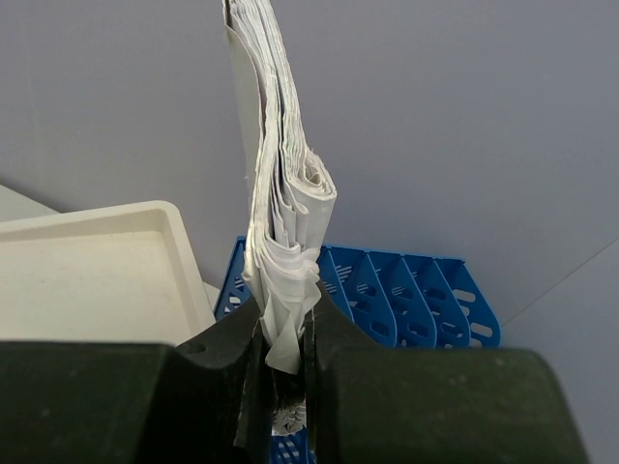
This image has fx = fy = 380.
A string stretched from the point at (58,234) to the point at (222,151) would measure 24.4 cm.
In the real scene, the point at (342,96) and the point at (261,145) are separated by 40.0 cm, point to point.
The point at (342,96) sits 46.2 cm from the camera.
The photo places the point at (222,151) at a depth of 55.5 cm.
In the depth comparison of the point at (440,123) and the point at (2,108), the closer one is the point at (440,123).
